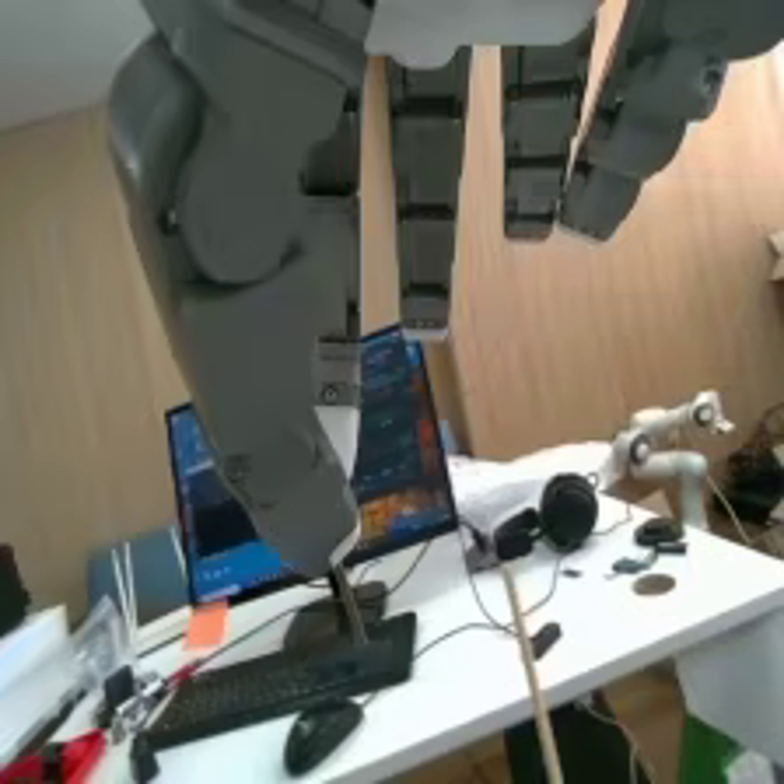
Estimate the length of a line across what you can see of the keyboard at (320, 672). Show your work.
Actual size ≈ 42.9 cm
Opposite edges: (156, 721), (411, 646)
Size in pixels = sqrt((411 - 156)^2 + (721 - 646)^2) = 266 px
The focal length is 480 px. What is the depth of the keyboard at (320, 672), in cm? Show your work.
Distance from the camera = focal length * actual size / size in pixels = 480 * 42.9 / 266 = 77.4 cm
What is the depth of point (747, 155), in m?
2.717
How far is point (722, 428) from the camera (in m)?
2.415
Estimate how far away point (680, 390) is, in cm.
262.5
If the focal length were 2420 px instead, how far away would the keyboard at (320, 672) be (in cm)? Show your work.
Distance from the camera = focal length * actual size / size in pixels = 2420 * 42.9 / 266 = 390.3 cm
